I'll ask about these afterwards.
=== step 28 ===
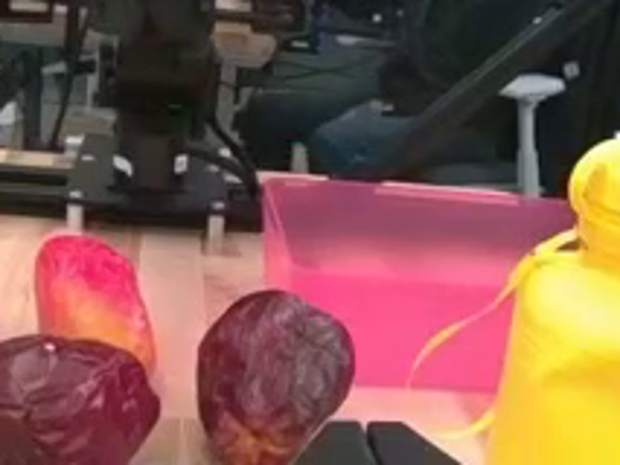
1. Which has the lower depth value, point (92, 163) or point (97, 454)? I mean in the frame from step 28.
Pretty sure it's point (97, 454).
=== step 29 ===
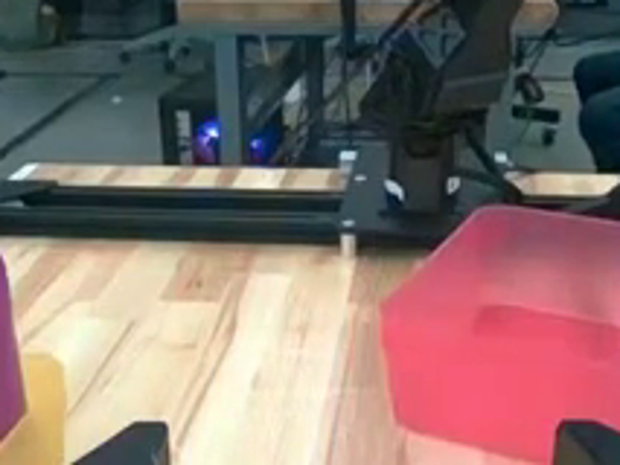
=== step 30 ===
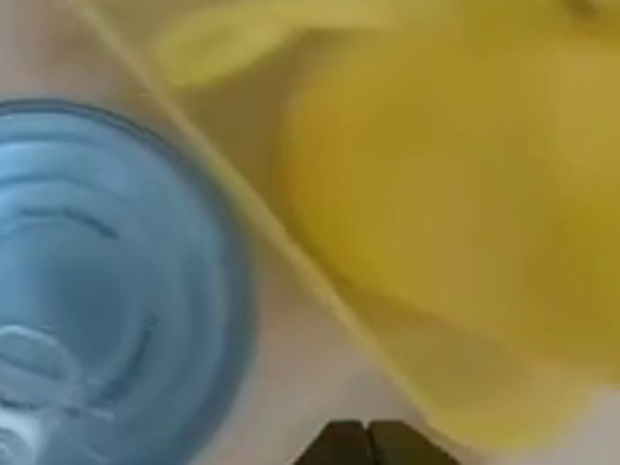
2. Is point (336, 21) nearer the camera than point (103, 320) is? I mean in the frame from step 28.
No
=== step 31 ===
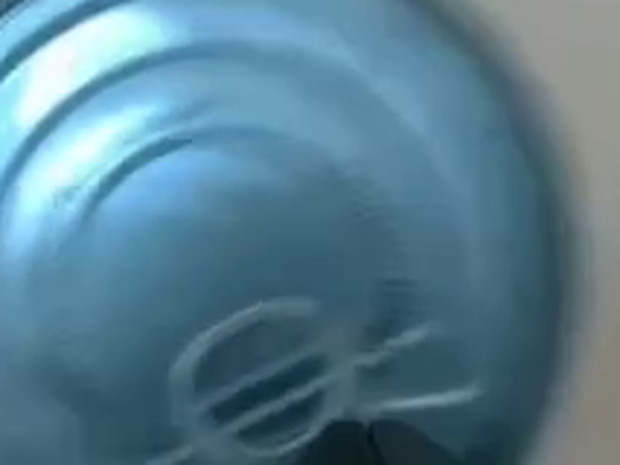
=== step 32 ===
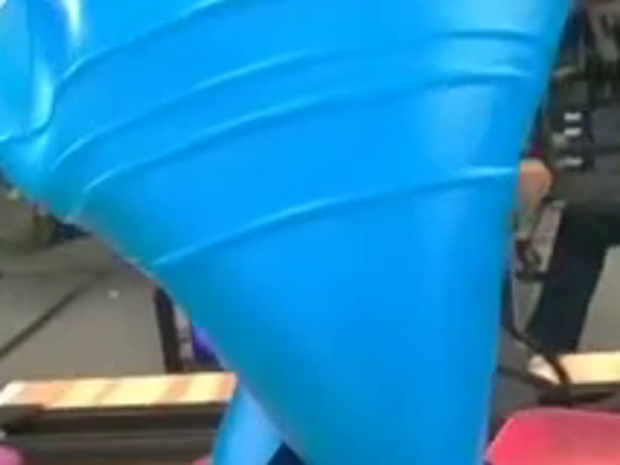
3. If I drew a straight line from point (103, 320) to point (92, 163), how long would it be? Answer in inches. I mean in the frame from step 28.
My estimate is 13.0 inches.
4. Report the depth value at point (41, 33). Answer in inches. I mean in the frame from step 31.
Around 5.3 inches.
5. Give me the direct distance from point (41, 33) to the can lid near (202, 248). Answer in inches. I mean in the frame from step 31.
About 1.6 inches apart.
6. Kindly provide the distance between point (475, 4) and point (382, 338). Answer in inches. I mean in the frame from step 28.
67.6 inches or so.
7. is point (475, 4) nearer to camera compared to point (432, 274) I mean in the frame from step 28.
No
